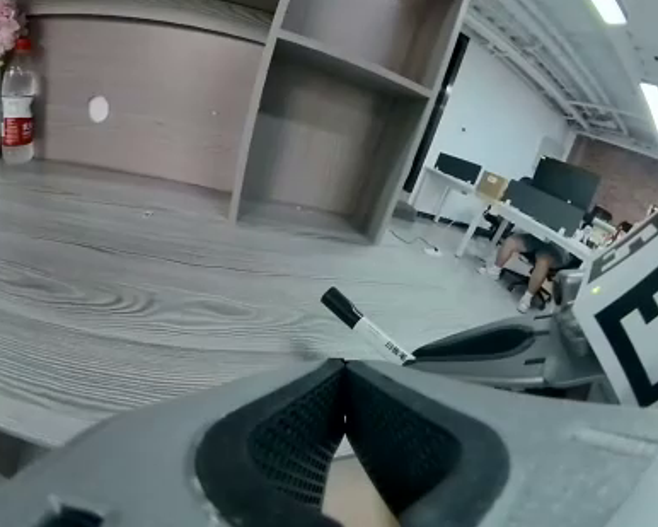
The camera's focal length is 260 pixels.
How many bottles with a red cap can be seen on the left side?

There is one bottle with a red cap on the left.

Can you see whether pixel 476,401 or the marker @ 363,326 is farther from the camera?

the marker @ 363,326

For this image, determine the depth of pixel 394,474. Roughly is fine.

73mm

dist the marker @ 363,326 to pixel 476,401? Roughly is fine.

143mm

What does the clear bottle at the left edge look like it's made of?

Clear plastic

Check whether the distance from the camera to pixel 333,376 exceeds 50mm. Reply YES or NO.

YES

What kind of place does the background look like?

An office or workspace with desks

